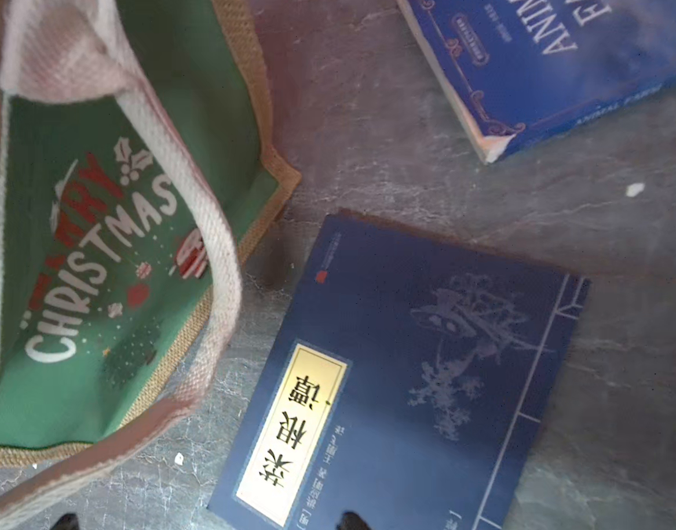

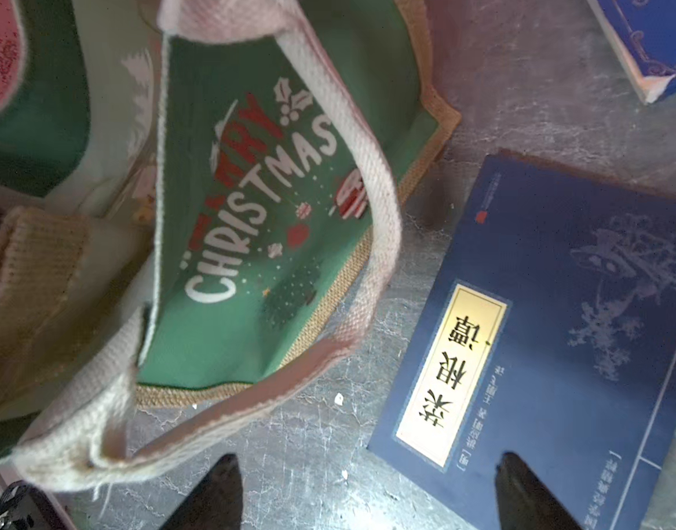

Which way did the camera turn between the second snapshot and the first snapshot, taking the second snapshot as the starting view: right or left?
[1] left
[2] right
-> 2
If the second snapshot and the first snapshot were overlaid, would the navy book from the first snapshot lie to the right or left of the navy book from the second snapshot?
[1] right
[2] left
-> 2
